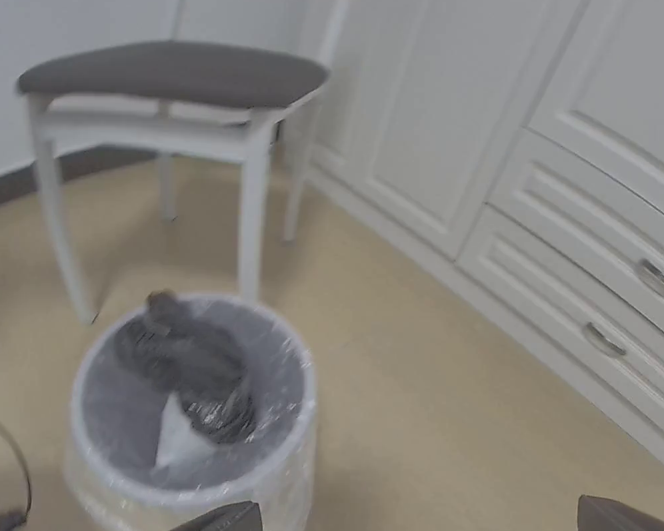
distance from camera to pixel (x=568, y=512)? (Unit: mm) Leave out the unit. -> 415
What's the range from the camera to pixel (x=534, y=477)? (Unit: mm) Leave out the unit. -> 474
I'd like the distance from the camera to pixel (x=609, y=420). (Unit: mm) Leave out the unit. -> 590
